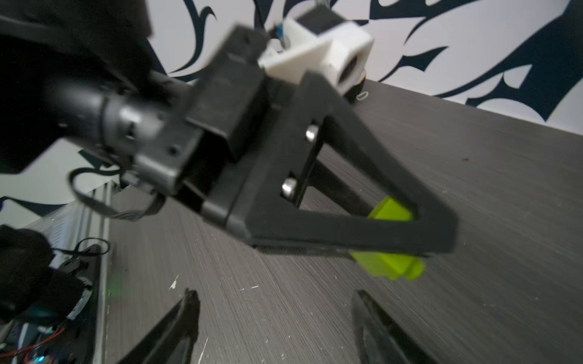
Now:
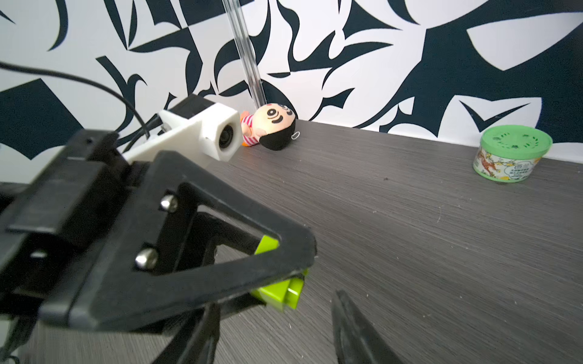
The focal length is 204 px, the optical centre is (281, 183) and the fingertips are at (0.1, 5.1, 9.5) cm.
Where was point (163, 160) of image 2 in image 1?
[311, 83]
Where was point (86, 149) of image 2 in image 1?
[245, 49]
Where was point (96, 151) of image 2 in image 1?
[254, 54]
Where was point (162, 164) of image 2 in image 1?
[310, 88]
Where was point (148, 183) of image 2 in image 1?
[296, 107]
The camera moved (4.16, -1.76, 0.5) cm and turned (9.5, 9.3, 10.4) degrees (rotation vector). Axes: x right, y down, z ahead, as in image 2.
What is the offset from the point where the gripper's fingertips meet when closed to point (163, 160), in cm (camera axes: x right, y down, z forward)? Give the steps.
Match in image 1: (311, 83)
Lens distortion: small
Without the rotation = (311, 83) rotated by (-9.5, -9.3, -10.4) degrees = (263, 122)
Parallax in x = 263 − 163 = 100 px
Pixels from centre = 263 − 281 = -18 px
Depth = (focal length × move right − pixels from centre × move ahead) / parallax = (204 × 4.16 − (-18) × 0.5) / 100 = (848.64 − (-9)) / 100 = 857.64 / 100 = 8.6 cm
Right of the camera = (x − centre x) × depth / focal length = (163 − 281) × 8.6 / 204 = -5.0 cm
Down from the camera = (y − centre y) × depth / focal length = (160 − 183) × 8.6 / 204 = -1.0 cm
From the fingertips = (right, down, depth) − fingertips = (-5.0, -1.0, 8.6) − (0.1, 5.1, 9.5) = (-5.1, -6.1, -0.9) cm
Between the fingers? no
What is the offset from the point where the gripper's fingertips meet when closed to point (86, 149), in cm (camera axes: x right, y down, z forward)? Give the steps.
Match in image 1: (245, 49)
Lens distortion: small
Without the rotation = (245, 49) rotated by (-9.5, -9.3, -10.4) degrees = (194, 99)
Parallax in x = 194 − 86 = 108 px
Pixels from centre = 194 − 281 = -87 px
Depth = (focal length × move right − pixels from centre × move ahead) / parallax = (204 × 4.16 − (-87) × 0.5) / 108 = (848.64 − (-43.5)) / 108 = 892.14 / 108 = 8.3 cm
Right of the camera = (x − centre x) × depth / focal length = (86 − 281) × 8.3 / 204 = -7.9 cm
Down from the camera = (y − centre y) × depth / focal length = (149 − 183) × 8.3 / 204 = -1.4 cm
From the fingertips = (right, down, depth) − fingertips = (-7.9, -1.4, 8.3) − (0.1, 5.1, 9.5) = (-8.0, -6.5, -1.2) cm
Between the fingers? no
